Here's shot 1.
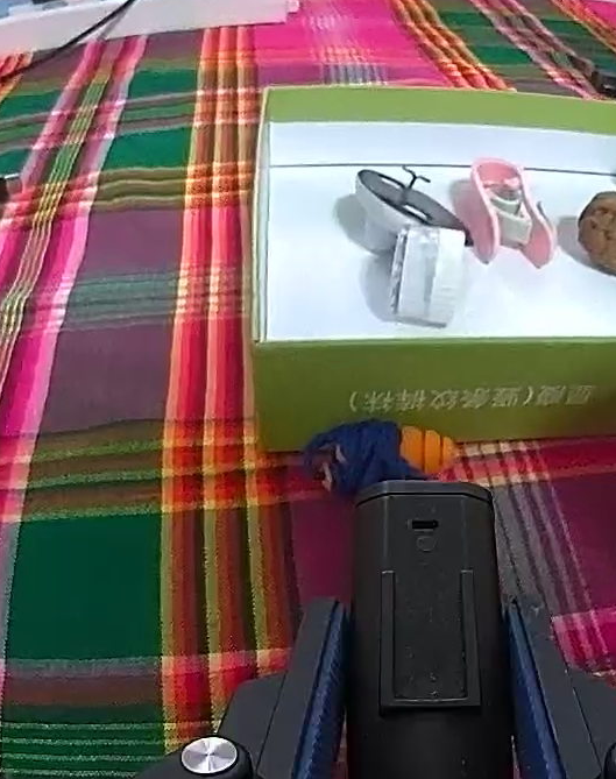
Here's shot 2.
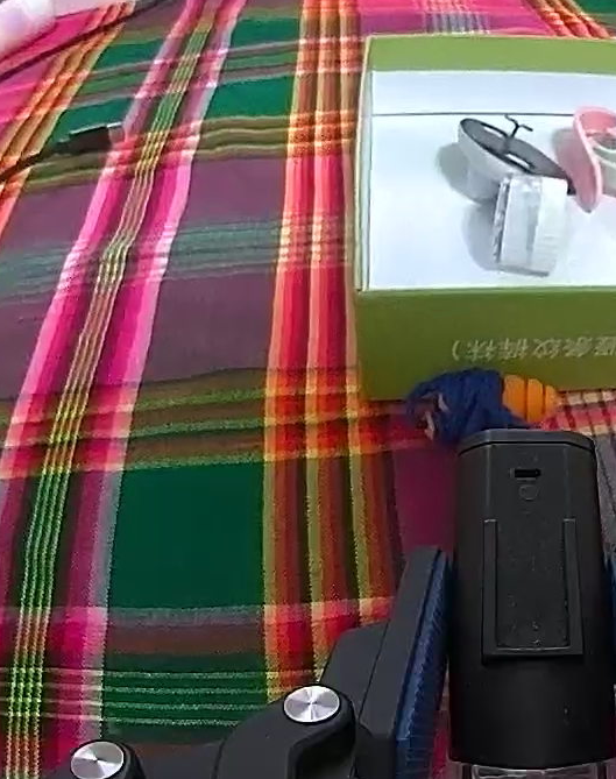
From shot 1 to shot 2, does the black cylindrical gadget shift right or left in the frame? right
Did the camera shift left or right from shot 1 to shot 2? left
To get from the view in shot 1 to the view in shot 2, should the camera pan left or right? left
